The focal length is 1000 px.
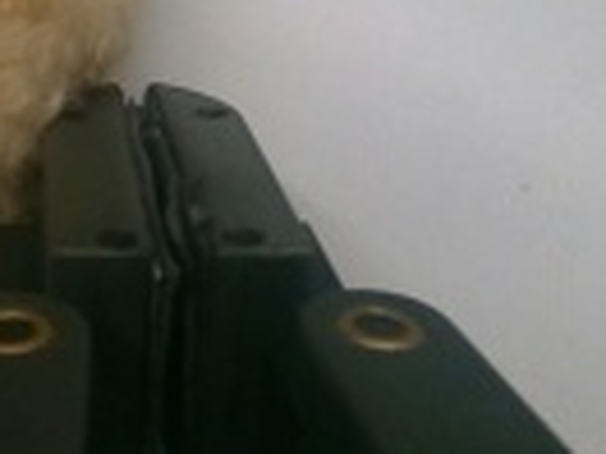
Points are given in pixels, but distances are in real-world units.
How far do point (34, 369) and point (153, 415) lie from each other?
17 mm

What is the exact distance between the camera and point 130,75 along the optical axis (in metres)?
0.111

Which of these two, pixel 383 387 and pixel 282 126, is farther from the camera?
pixel 282 126

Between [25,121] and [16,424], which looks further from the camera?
[25,121]

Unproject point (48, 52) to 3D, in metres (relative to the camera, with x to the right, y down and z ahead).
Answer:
(-0.025, -0.017, 0.095)

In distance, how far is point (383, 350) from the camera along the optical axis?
0.070m

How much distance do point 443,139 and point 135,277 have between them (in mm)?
66

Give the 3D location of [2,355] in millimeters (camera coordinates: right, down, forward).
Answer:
(-19, 9, 64)

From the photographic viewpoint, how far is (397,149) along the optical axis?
13.0 centimetres

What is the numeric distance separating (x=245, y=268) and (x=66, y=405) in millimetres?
20

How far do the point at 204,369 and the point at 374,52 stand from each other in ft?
0.225

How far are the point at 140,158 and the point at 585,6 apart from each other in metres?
0.081

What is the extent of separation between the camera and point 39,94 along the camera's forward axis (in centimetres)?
9.4

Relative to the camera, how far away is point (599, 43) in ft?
0.475

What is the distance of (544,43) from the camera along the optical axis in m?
0.142

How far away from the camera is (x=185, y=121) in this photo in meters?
0.093

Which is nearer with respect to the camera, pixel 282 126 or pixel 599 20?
pixel 282 126

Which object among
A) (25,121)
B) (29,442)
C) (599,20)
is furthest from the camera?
(599,20)

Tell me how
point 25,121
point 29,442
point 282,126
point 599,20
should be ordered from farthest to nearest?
1. point 599,20
2. point 282,126
3. point 25,121
4. point 29,442

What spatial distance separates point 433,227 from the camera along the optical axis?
0.126 m

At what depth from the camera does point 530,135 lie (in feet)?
0.445

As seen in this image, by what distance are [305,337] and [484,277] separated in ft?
0.193

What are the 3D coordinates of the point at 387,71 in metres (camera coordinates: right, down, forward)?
(0.010, -0.020, 0.134)
